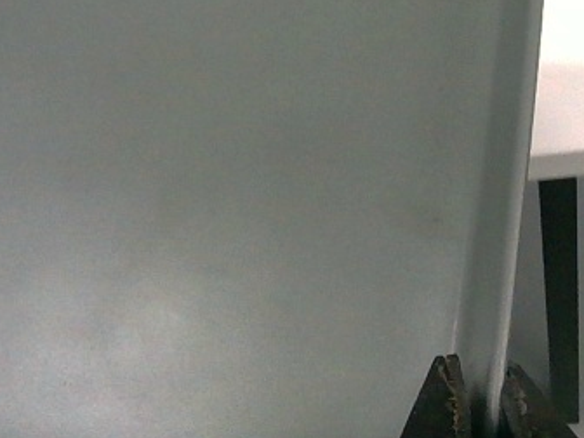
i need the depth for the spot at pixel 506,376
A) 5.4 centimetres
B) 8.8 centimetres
B
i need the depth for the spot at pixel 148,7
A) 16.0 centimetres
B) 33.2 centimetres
A
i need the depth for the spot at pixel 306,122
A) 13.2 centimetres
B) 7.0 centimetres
A
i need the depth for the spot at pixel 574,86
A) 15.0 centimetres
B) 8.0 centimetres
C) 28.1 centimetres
C
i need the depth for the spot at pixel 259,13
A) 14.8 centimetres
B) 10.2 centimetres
A
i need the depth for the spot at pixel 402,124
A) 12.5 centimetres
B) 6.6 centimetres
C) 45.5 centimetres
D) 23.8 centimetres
A
